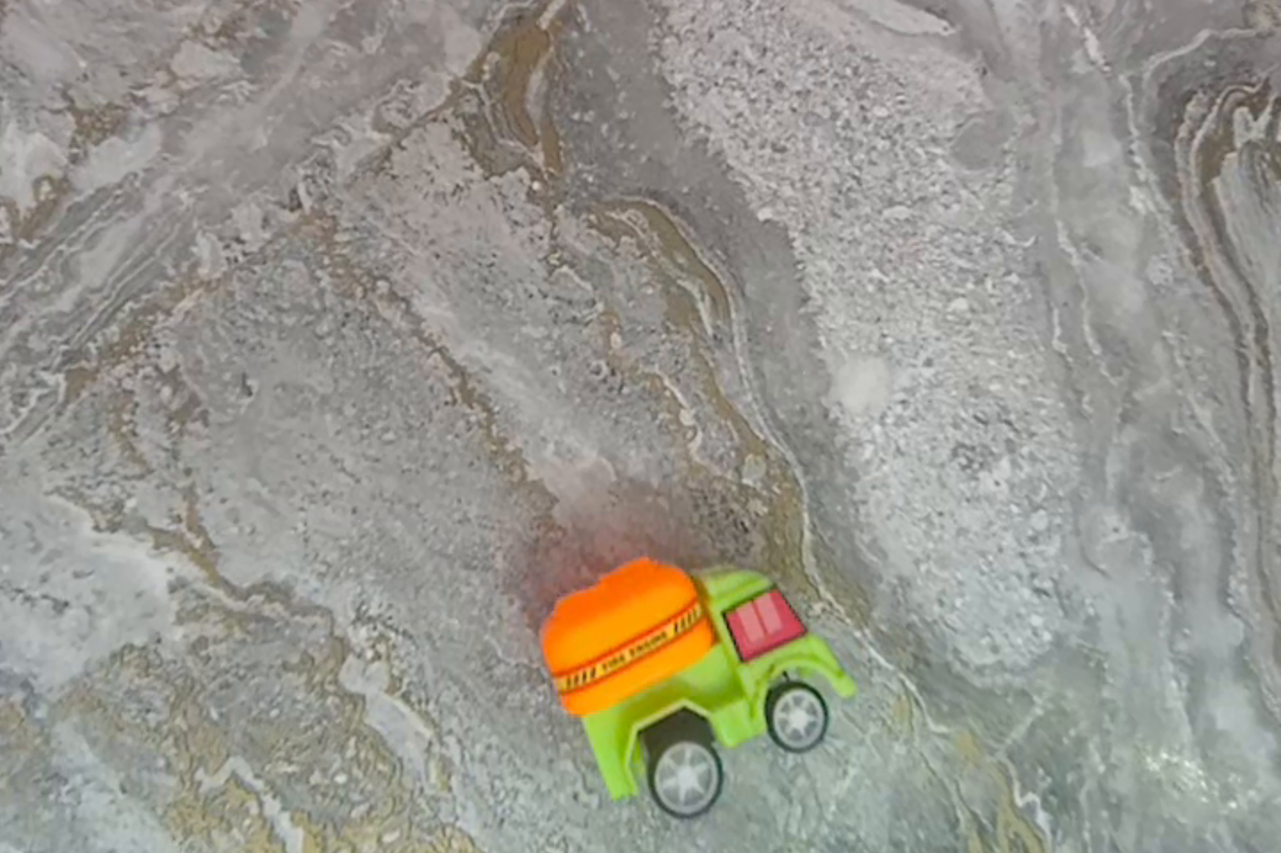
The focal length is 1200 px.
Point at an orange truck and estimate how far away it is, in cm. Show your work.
Location: (693, 665)
Opposite edges: (586, 731), (797, 615)
Size in pixels = sqrt((797 - 586)**2 + (731 - 615)**2) = 241 px
True size ~ 4.2 cm
Depth = focal length * true size / size in pixels = 1200 * 4.2 / 241 = 20.9 cm
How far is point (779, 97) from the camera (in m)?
0.251
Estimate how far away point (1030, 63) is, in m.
0.263
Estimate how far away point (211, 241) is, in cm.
22.7
